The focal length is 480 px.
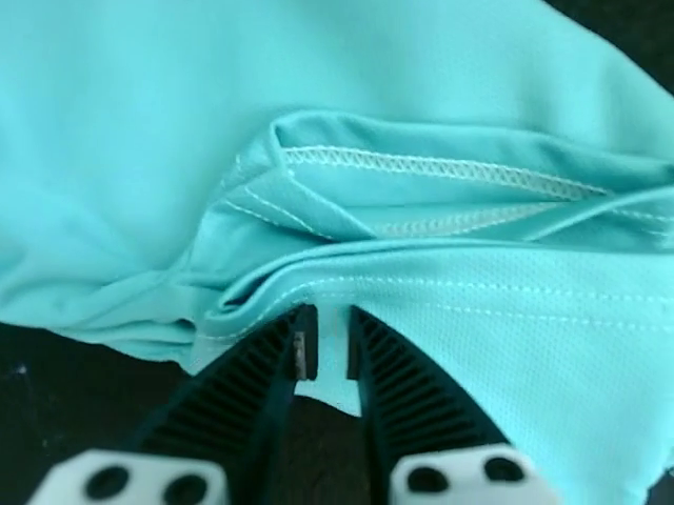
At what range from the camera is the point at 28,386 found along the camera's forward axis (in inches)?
6.92

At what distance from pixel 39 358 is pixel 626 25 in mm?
210

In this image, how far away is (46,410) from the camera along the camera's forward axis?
0.588ft

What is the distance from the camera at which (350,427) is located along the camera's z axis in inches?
6.94

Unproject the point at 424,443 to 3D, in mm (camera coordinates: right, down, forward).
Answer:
(16, 35, 84)

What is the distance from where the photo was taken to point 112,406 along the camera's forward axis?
6.98 inches

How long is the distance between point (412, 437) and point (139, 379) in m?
0.12

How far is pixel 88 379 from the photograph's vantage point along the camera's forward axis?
173 mm

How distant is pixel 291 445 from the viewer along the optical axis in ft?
0.59

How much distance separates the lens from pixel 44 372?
0.569ft

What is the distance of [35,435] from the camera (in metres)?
0.18

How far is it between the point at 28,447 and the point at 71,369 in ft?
0.14

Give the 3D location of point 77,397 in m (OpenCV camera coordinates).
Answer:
(-0.093, 0.056, 0.176)

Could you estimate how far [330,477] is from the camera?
0.18 meters

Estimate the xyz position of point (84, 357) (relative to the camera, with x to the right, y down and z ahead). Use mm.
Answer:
(-88, 40, 171)
